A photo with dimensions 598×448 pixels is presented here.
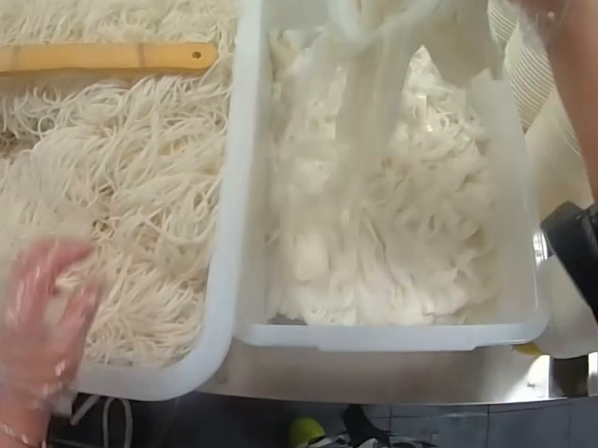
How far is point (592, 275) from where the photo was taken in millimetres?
281

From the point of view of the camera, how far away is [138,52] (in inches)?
18.58

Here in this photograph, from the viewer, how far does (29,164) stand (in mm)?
462

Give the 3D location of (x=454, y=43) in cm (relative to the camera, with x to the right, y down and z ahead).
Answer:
(10.0, -11.1, 28.5)

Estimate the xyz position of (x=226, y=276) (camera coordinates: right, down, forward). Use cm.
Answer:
(-6.1, 4.4, 41.5)

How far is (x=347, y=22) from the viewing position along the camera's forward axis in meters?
0.320

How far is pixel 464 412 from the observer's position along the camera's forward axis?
1.353 meters

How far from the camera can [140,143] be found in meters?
0.457

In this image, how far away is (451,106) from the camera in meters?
0.575

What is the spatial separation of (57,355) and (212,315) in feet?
0.494

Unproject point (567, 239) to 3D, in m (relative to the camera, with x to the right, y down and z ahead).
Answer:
(0.171, 0.011, 0.280)

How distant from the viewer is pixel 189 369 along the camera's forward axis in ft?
1.301

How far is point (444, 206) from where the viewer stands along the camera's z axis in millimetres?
535
